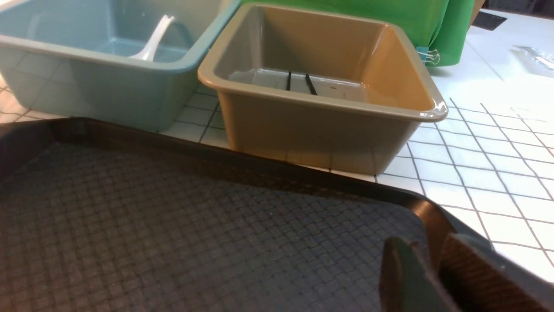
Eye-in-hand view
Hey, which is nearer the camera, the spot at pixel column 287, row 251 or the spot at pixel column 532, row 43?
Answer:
The spot at pixel column 287, row 251
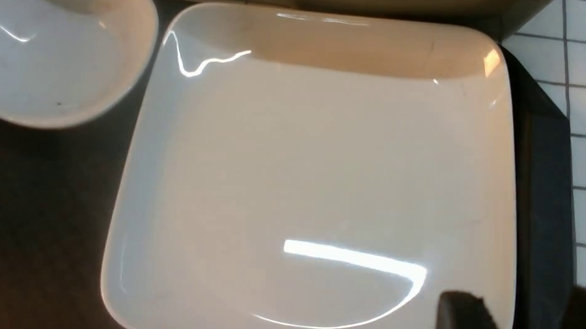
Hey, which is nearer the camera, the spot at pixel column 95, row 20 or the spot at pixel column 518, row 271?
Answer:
The spot at pixel column 518, row 271
